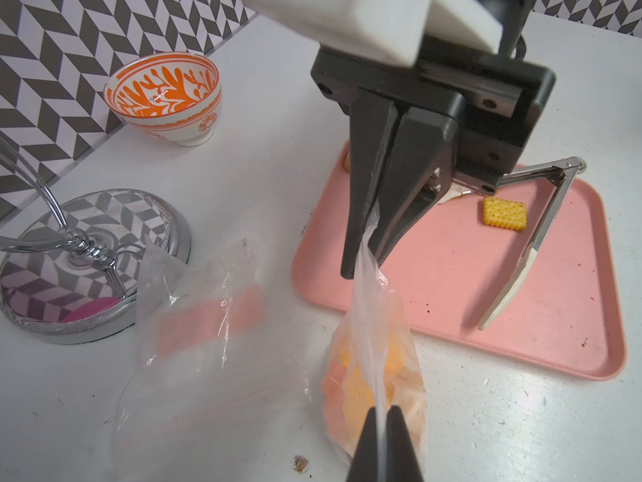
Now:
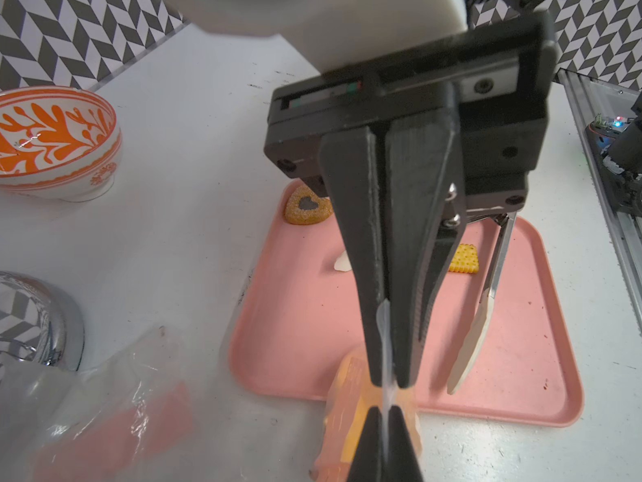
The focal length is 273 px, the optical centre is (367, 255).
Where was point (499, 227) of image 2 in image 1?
[554, 189]
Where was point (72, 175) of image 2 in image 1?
[188, 121]
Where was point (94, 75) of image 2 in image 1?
[201, 49]
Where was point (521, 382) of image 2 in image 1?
[557, 334]
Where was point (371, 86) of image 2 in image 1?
moved
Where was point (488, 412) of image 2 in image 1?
[518, 355]
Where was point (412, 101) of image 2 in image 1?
moved
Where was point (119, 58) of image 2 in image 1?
[220, 34]
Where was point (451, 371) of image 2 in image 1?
[484, 313]
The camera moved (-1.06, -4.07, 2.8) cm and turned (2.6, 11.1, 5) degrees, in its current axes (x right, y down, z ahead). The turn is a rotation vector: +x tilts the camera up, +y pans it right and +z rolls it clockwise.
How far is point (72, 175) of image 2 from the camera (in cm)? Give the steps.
Same point in image 1: (188, 121)
Lens distortion: small, but non-square pixels can throw off triangulation
Estimated depth ≈ 23.5 cm
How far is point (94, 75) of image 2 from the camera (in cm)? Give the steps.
Same point in image 1: (201, 49)
Lens distortion: small, but non-square pixels can throw off triangulation
Estimated depth ≈ 37.0 cm
